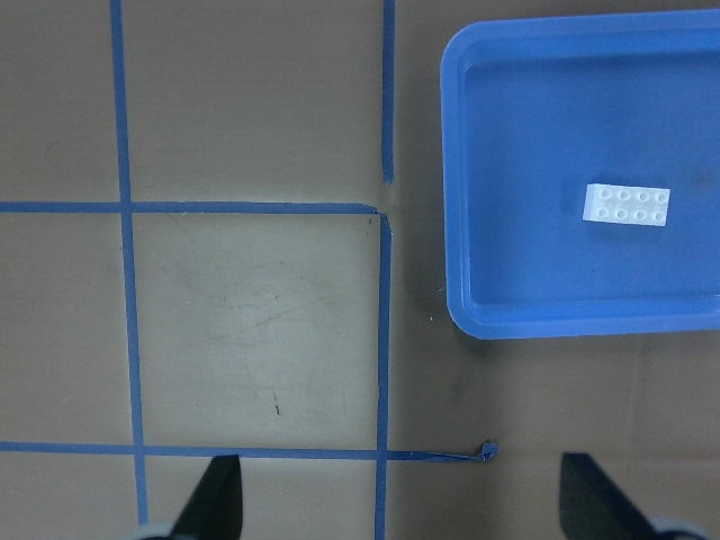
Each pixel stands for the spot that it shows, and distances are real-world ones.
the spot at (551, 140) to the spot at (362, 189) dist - 17.4 centimetres
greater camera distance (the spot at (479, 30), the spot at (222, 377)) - the spot at (222, 377)
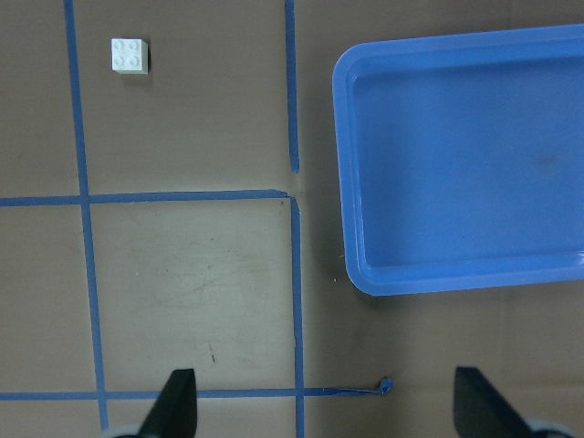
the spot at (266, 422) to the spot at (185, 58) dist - 43.5 centimetres
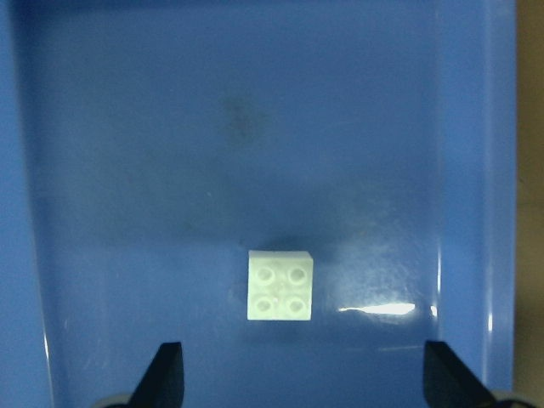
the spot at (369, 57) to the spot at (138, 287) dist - 17.4 centimetres
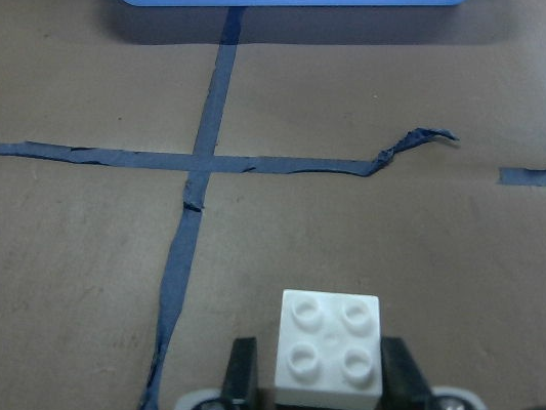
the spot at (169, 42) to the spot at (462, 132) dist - 17.0 centimetres
